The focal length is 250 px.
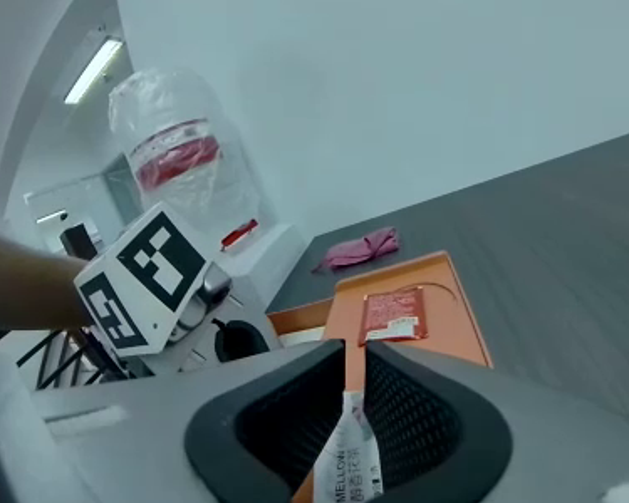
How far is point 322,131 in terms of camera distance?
0.61m

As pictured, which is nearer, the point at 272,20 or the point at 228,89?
the point at 272,20

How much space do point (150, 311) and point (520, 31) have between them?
824mm

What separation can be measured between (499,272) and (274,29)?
0.73 metres

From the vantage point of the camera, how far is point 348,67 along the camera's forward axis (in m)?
0.52

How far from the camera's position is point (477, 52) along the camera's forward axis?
16.04 inches

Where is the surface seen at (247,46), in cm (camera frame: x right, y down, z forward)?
(-20.2, -53.3, 55.1)

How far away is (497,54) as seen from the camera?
39.2cm

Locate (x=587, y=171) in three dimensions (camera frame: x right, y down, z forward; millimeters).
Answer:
(566, -153, 327)

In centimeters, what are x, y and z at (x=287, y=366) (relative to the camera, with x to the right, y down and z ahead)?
(-1.0, 4.0, 8.7)

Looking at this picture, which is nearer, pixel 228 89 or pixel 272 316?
pixel 272 316

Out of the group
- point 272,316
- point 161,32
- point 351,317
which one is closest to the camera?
point 351,317

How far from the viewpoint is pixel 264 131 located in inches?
25.58

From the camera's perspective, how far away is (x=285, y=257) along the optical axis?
61.0cm

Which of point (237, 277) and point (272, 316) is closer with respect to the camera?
point (272, 316)

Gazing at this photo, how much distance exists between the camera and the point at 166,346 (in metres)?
0.16

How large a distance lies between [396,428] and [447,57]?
684mm

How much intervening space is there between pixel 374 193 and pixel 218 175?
386 mm

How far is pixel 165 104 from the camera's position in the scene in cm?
43.1

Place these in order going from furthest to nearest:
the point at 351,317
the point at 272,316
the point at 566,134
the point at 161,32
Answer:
the point at 161,32 → the point at 566,134 → the point at 272,316 → the point at 351,317

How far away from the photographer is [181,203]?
481 millimetres

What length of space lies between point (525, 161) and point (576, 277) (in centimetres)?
46.6

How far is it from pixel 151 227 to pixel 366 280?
20.8 centimetres
